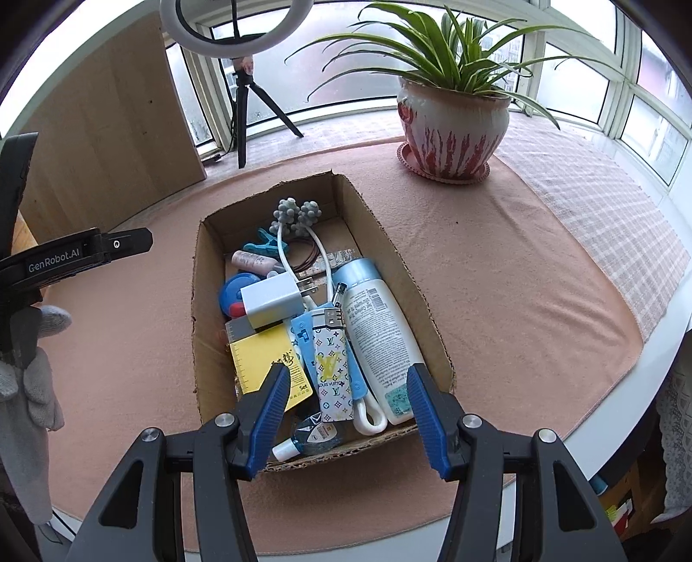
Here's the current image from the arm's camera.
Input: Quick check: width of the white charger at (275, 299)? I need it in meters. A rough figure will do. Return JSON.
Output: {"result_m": 0.04}
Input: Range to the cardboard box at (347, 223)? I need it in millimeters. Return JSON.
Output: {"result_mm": 301}
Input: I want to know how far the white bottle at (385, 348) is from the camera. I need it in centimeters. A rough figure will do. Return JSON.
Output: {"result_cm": 19}
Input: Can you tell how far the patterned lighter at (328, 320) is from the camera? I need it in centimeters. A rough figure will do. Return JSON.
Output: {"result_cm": 19}
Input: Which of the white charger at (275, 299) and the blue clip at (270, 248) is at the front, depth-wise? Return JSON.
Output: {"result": "white charger"}
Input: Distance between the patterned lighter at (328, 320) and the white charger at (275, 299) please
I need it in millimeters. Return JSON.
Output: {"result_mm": 48}
